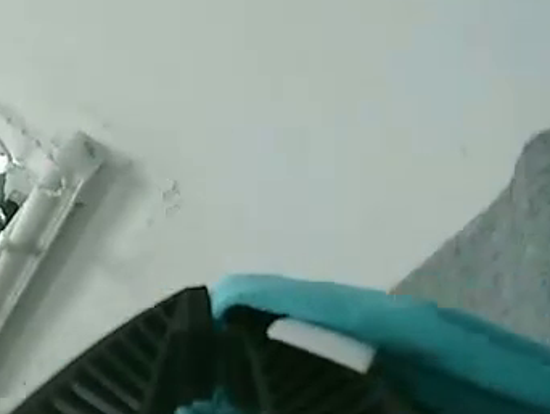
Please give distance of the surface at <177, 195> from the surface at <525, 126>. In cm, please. 24
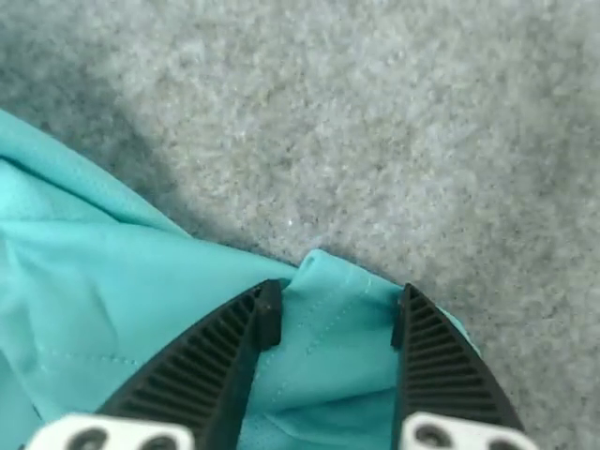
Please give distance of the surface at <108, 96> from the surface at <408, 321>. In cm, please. 10
